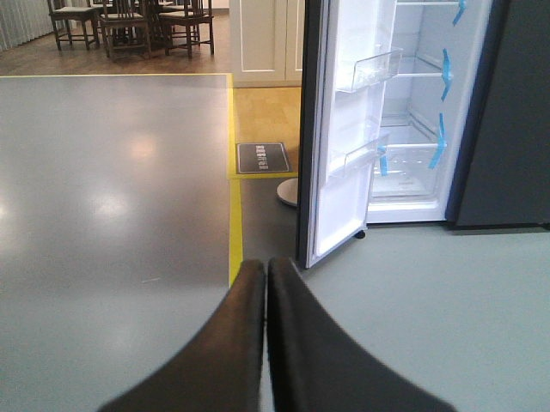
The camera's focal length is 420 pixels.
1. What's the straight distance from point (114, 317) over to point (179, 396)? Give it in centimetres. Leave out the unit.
143
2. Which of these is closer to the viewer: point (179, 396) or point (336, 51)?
point (179, 396)
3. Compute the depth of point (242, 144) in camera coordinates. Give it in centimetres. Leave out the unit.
265
